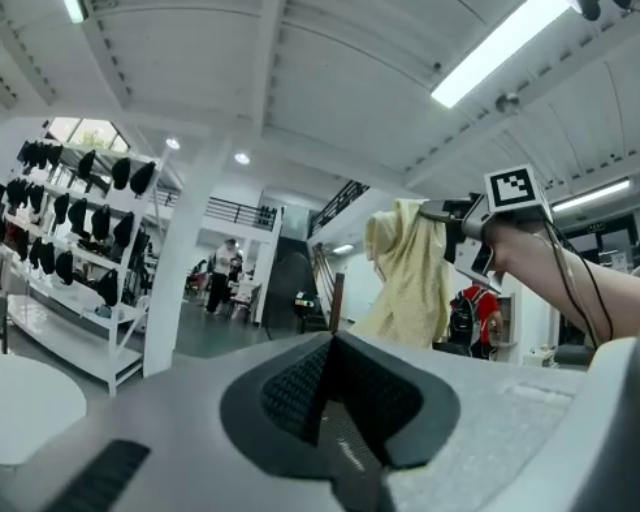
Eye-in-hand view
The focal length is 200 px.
Operator: Which one is farther, camera-wise: pixel (249, 102) or pixel (258, 56)?
Robot: That would be pixel (249, 102).
Operator: depth of pixel (406, 150)
Give it in metres.
Robot: 1.98 m or so.
Operator: Is it the case that pixel (347, 162) lies farther from the camera than pixel (230, 69)? Write 1 for yes and 0 for no.
Robot: 1
Operator: Is the camera more than 3 m away from pixel (327, 65)? Write 1 for yes and 0 for no.
Robot: 0
Operator: Depth to pixel (505, 136), please. Give it in metres.
Robot: I'd estimate 1.30 m.
